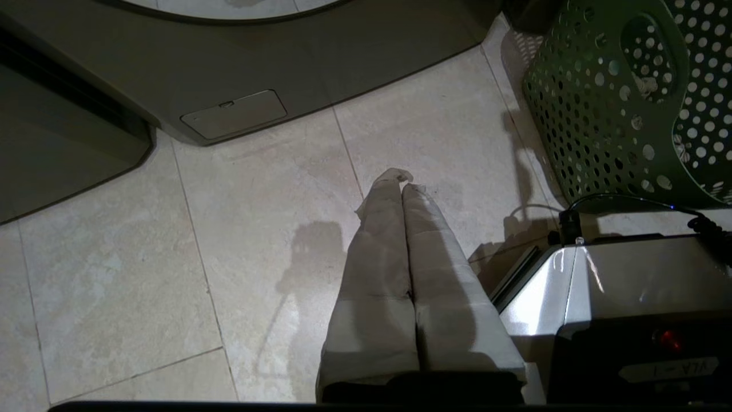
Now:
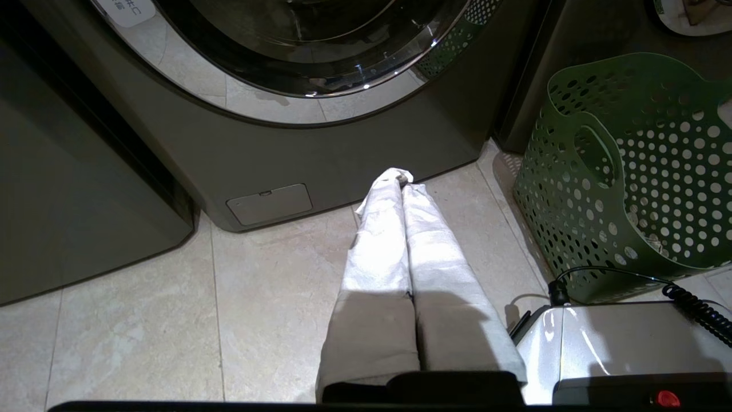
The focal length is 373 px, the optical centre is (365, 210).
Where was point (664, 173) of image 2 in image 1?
[714, 62]
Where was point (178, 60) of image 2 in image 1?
out of view
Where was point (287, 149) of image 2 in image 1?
[245, 51]
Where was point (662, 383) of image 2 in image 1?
[668, 322]
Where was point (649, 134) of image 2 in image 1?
[710, 7]
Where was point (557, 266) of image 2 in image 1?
[565, 176]
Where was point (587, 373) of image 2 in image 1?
[593, 315]
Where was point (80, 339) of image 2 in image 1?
[54, 272]
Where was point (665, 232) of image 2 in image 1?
[693, 134]
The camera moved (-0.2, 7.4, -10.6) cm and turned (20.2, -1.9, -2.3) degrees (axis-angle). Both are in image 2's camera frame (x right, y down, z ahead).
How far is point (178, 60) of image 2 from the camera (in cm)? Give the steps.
Match in image 1: out of view, so can't triangulate
Estimated depth: about 45.4 cm
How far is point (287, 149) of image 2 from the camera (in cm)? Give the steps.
Match in image 1: (245, 51)
Lens distortion: small
Without the rotation = (245, 51) rotated by (-20.2, 1.9, 2.3) degrees = (271, 188)
Parallax in y = 188 - 149 = 39 px
Pixels from centre = 188 - 210 = -22 px
Depth = (focal length * move down - pixels from centre * move ahead) / parallax = (373 * 7.4 - (-22) * (-10.6)) / 39 = (2760.2 - 233.2) / 39 = 2527 / 39 = 64.8 cm
